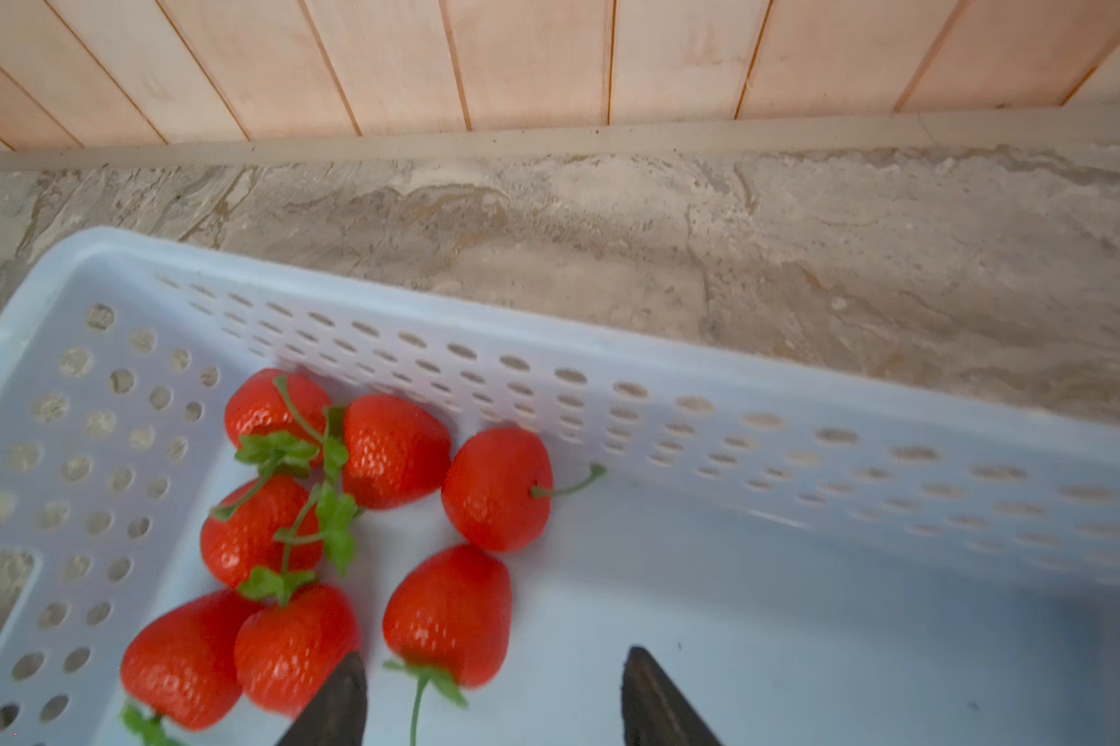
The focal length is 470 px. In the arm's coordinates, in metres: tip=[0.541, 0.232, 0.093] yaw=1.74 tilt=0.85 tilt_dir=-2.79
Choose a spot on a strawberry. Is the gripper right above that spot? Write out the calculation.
Strawberry: pixel (398, 441)
Where the gripper would land: (542, 649)
Offset right in the image ≈ -0.043 m
Offset up in the image ≈ 0.061 m
Image right, in the arm's axes = (cos(yaw), sin(yaw)) = (cos(1.74), sin(1.74)) = (-0.168, 0.986)
Image up, in the arm's axes = (-sin(yaw), cos(yaw)) = (-0.986, -0.168)
Move = offset right * image right + offset up * image up = -0.043 * (-0.168, 0.986) + 0.061 * (-0.986, -0.168) = (-0.053, -0.053) m
Goal = tip + move = (0.541, 0.232) + (-0.053, -0.053) = (0.488, 0.179) m
Distance to move = sqrt((-0.053)^2 + (-0.053)^2) = 0.075 m
Lined up (within 0.02 m)? 0.075 >= 0.02, so no
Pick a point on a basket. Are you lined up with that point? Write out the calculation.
Basket: pixel (899, 571)
Where the gripper would land: (542, 649)
Offset right in the image ≈ 0.117 m
Offset up in the image ≈ 0.025 m
Image right, in the arm's axes = (cos(yaw), sin(yaw)) = (cos(1.74), sin(1.74)) = (-0.168, 0.986)
Image up, in the arm's axes = (-sin(yaw), cos(yaw)) = (-0.986, -0.168)
Move = offset right * image right + offset up * image up = 0.117 * (-0.168, 0.986) + 0.025 * (-0.986, -0.168) = (-0.044, 0.111) m
Goal = tip + move = (0.541, 0.232) + (-0.044, 0.111) = (0.497, 0.343) m
Distance to move = sqrt((-0.044)^2 + 0.111^2) = 0.119 m
Lined up (within 0.02 m)? 0.119 >= 0.02, so no
